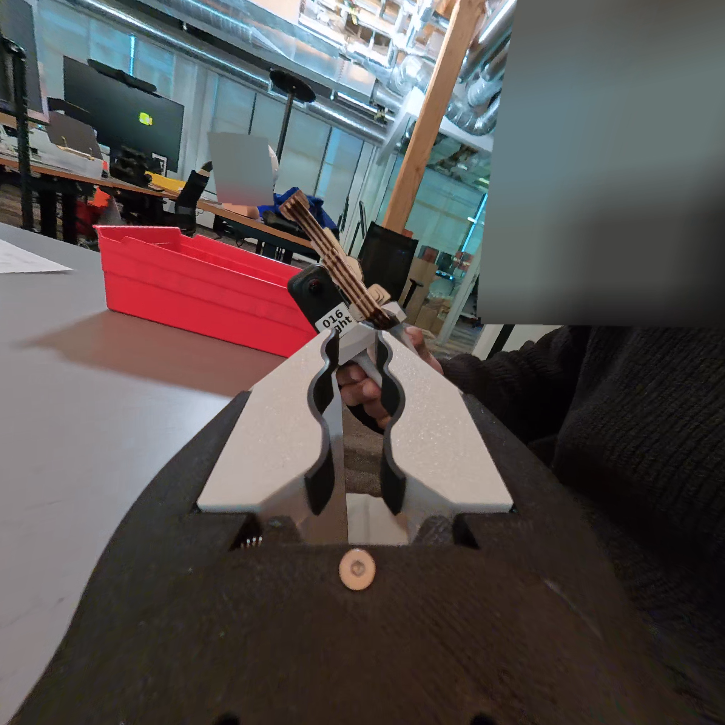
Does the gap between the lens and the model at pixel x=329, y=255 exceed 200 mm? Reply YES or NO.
NO
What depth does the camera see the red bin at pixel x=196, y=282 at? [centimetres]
Approximately 38.9 cm
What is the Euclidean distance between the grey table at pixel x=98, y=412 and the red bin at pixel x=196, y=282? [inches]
Approximately 8.0 in
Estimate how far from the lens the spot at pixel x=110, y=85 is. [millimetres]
Approximately 4356 mm
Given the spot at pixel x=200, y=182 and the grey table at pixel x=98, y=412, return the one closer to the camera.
The grey table at pixel x=98, y=412
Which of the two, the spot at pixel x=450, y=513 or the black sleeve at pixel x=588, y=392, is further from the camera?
The black sleeve at pixel x=588, y=392
